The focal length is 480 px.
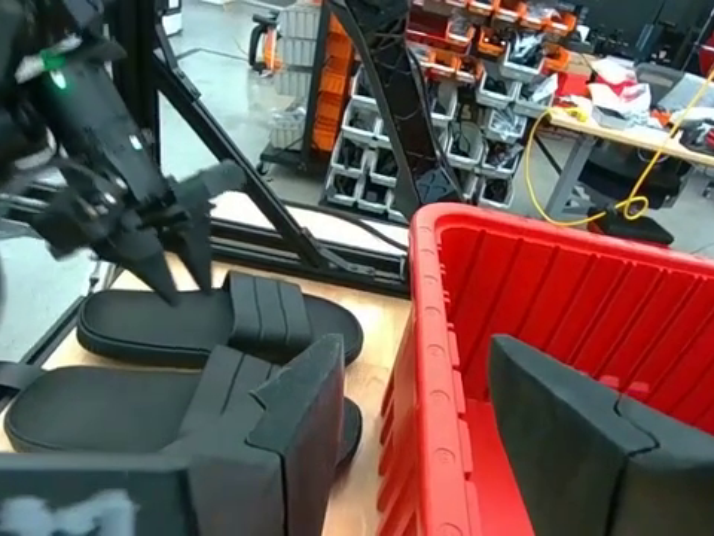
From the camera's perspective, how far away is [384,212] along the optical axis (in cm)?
229.1

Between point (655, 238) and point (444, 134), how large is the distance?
110.3 cm

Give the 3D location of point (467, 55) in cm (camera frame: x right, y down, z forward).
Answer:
(46.0, -87.7, 198.0)

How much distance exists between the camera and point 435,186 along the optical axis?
1.712 feet

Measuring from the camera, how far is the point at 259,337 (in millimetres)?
440

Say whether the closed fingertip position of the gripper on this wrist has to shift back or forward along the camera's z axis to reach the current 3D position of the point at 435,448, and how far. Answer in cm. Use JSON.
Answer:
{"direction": "forward", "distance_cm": 8.8}

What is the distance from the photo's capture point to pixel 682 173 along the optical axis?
258.2 centimetres

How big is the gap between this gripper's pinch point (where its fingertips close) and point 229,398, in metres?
0.295

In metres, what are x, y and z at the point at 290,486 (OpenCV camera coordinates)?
(-0.009, 0.029, 0.063)

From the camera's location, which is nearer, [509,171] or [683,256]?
[683,256]

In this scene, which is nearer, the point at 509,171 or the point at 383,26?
the point at 383,26

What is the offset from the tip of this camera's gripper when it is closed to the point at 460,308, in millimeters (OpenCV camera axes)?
(80, 17, 321)

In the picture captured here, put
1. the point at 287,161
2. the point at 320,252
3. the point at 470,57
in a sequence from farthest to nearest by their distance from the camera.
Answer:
1. the point at 287,161
2. the point at 470,57
3. the point at 320,252

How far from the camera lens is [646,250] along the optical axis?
0.395 meters

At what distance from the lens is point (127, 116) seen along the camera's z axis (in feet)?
1.242

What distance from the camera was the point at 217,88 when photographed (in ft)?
12.172

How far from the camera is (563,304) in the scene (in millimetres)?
421

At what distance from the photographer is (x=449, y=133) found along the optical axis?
7.008 ft

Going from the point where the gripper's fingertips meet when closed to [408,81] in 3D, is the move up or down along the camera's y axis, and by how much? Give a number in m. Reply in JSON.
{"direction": "up", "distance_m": 0.192}

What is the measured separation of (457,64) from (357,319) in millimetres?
1780

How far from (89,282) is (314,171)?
222.4 cm

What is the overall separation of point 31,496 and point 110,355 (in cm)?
45.8

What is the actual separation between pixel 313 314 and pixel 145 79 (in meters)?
0.298

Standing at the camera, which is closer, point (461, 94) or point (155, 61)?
point (155, 61)

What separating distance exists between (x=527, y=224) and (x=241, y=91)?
12.404 feet

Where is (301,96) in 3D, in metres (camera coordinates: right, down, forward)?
(-0.297, -0.919, 2.586)

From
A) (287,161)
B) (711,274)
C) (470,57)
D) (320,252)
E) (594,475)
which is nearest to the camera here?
(594,475)
